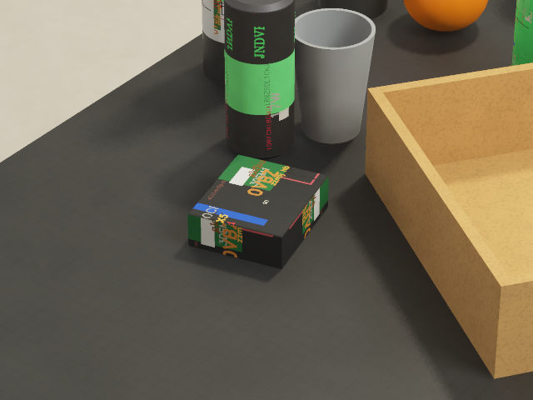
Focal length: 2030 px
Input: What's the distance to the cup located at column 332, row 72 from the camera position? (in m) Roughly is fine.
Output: 1.5 m from the camera.
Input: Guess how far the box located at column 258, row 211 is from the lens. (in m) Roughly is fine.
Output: Its depth is about 1.4 m.
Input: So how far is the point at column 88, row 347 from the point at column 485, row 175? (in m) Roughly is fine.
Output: It's about 0.4 m.
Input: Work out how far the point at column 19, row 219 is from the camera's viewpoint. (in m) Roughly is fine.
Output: That's 1.5 m.
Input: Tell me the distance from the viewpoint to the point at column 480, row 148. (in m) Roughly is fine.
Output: Roughly 1.6 m.
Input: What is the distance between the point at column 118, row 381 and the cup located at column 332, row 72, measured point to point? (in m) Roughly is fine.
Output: Just about 0.3 m.
